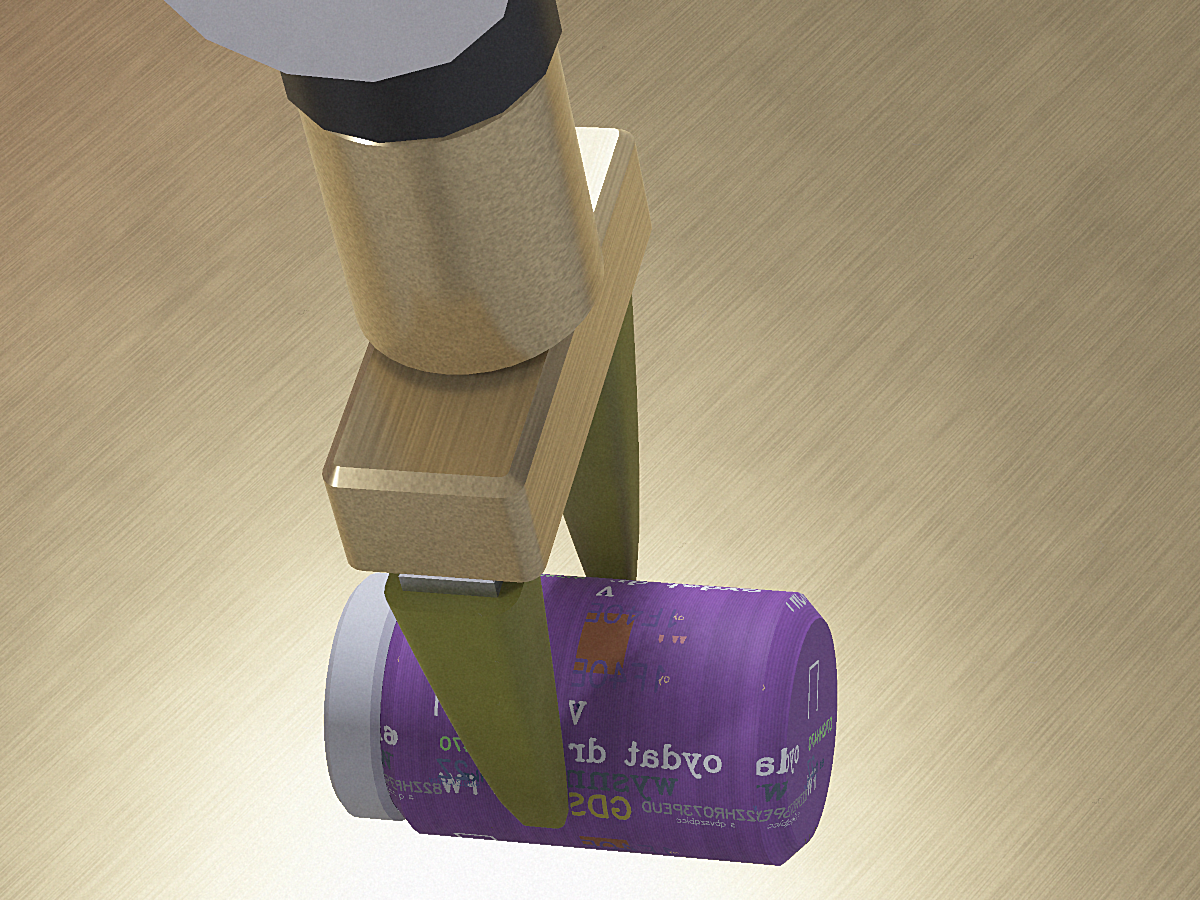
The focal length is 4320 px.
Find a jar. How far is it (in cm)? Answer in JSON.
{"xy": [641, 722], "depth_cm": 106.3}
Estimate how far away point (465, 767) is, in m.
1.078
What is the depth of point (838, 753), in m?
1.267
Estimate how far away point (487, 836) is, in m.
1.098
